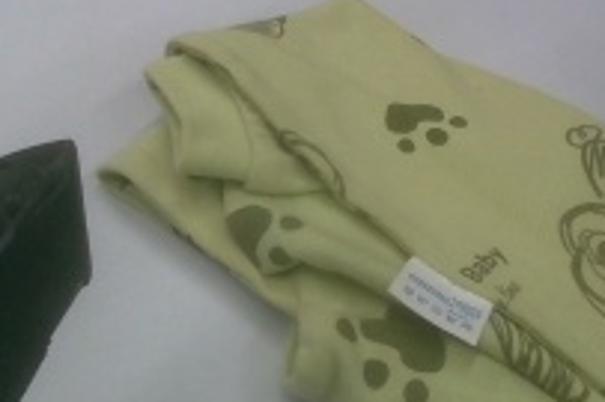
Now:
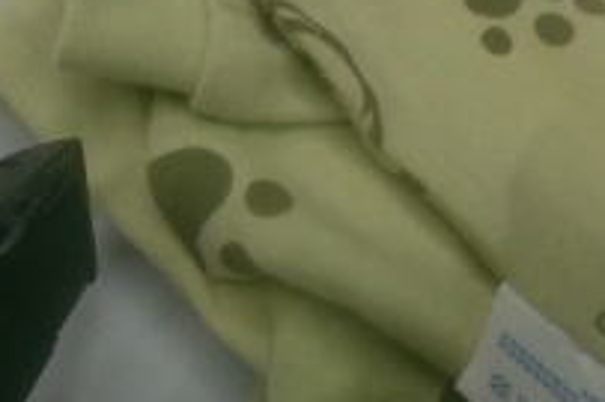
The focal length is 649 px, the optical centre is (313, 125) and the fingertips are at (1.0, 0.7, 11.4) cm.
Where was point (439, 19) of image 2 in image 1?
[373, 135]
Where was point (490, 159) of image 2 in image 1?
[406, 203]
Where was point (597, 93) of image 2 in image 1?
[463, 168]
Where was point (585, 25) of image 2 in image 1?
[455, 133]
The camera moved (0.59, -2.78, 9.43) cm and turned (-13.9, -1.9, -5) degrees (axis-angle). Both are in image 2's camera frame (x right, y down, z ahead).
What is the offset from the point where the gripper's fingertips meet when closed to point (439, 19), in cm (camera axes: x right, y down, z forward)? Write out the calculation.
Same point in image 1: (373, 135)
Lens distortion: small
With the camera's turn undone = (373, 135) rotated by (13.9, 1.9, 5) degrees = (403, -19)
Parallax in y = -19 - 19 = -38 px
Pixels from centre = -19 - 125 = -144 px
Depth = (focal length * move down - pixels from centre * move ahead) / parallax = (649 * (-2.78) - (-144) * 9.43) / (-38) = (-1804.22 - (-1357.92)) / (-38) = -446.3 / (-38) = 11.7 cm
Right of the camera = (x - centre x) * depth / focal length = (439 - 313) * 11.7 / 649 = 2.3 cm
Down from the camera = (y - centre y) * depth / focal length = (19 - 125) * 11.7 / 649 = -1.9 cm
From the fingertips = (right, down, depth) - fingertips = (2.3, -1.9, 11.7) - (1.0, 0.7, 11.4) = (1.3, -2.6, 0.3) cm
Would the fingertips close on that exact spot? no
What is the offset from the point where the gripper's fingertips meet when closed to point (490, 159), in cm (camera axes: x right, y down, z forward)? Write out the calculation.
Same point in image 1: (406, 203)
Lens distortion: small
With the camera's turn undone = (406, 203) rotated by (13.9, 1.9, 5) degrees = (428, 54)
Parallax in y = 54 - 159 = -105 px
Pixels from centre = 54 - 125 = -71 px
Depth = (focal length * move down - pixels from centre * move ahead) / parallax = (649 * (-2.78) - (-71) * 9.43) / (-105) = (-1804.22 - (-669.53)) / (-105) = -1134.69 / (-105) = 10.8 cm
Right of the camera = (x - centre x) * depth / focal length = (490 - 313) * 10.8 / 649 = 2.9 cm
Down from the camera = (y - centre y) * depth / focal length = (159 - 125) * 10.8 / 649 = 0.6 cm
From the fingertips = (right, down, depth) - fingertips = (2.9, 0.6, 10.8) - (1.0, 0.7, 11.4) = (1.9, -0.1, -0.6) cm
Would the fingertips close on that exact spot? yes
